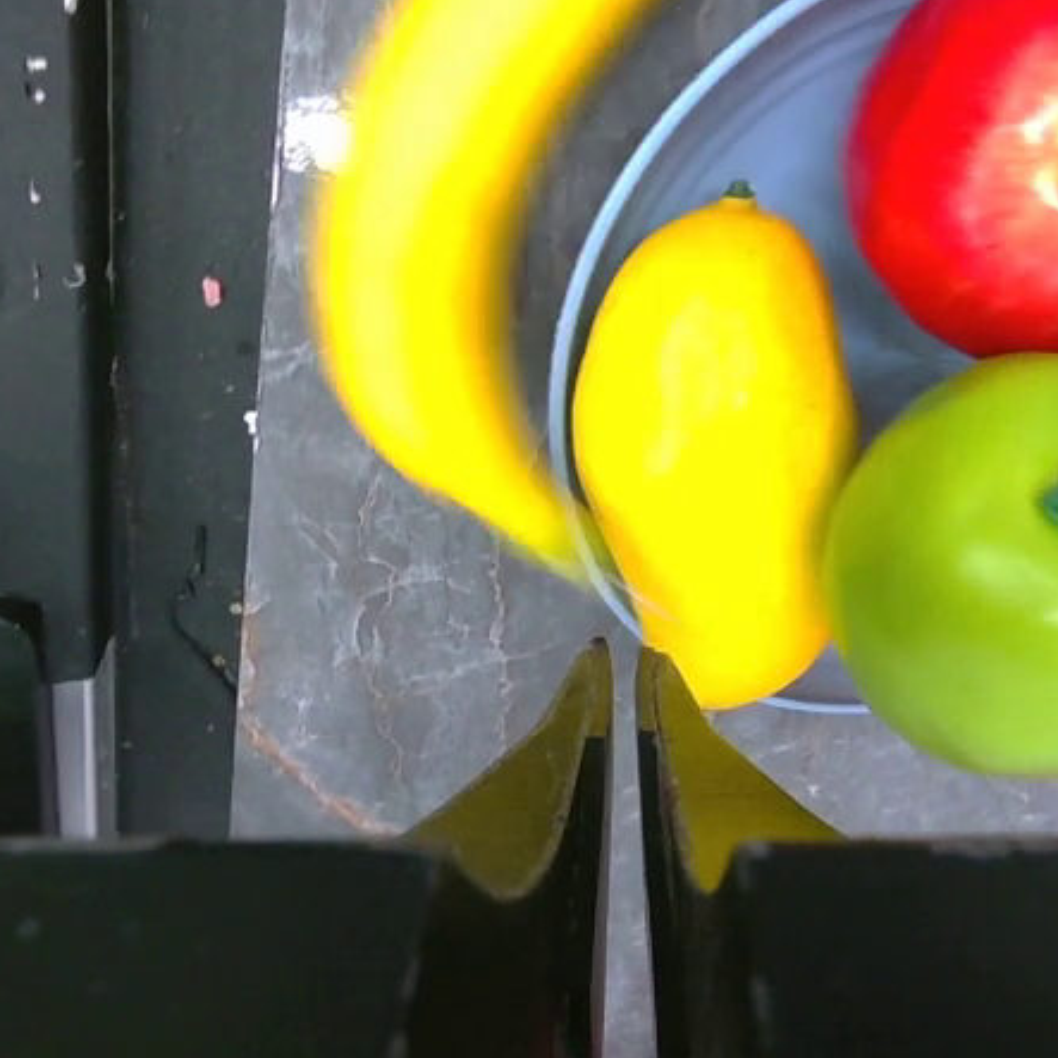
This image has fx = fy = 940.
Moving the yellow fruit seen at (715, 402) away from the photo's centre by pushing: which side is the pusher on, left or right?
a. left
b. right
a
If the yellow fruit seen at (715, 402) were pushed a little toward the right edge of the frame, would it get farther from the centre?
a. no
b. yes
b
